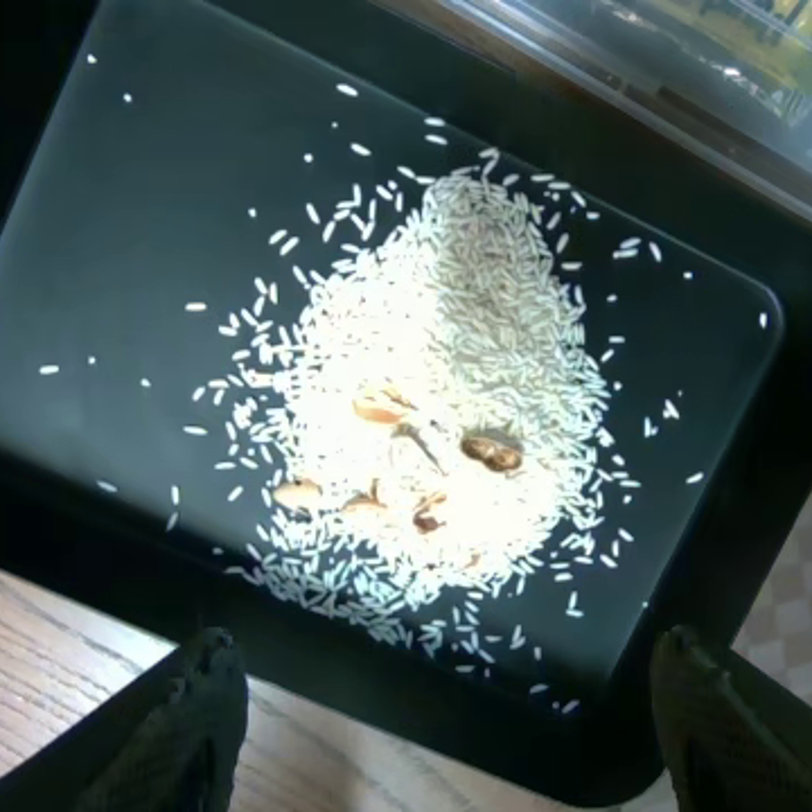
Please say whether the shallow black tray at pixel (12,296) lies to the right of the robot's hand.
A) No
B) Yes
A
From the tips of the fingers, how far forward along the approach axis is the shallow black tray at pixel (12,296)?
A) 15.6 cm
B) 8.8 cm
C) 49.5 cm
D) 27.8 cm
A
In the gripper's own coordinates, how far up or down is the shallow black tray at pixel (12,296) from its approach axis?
Up by 0.1 cm.
